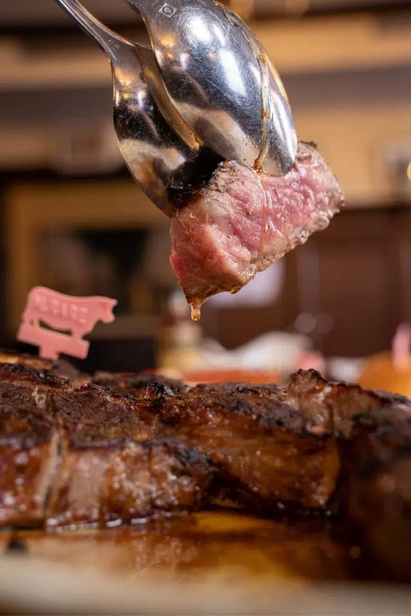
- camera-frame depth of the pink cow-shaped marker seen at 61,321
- around 0.365 meters
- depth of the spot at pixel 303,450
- around 0.257 meters
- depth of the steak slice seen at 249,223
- around 0.306 meters
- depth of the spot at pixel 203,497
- around 0.263 meters
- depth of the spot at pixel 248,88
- around 0.286 meters
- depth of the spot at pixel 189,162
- around 0.299 meters
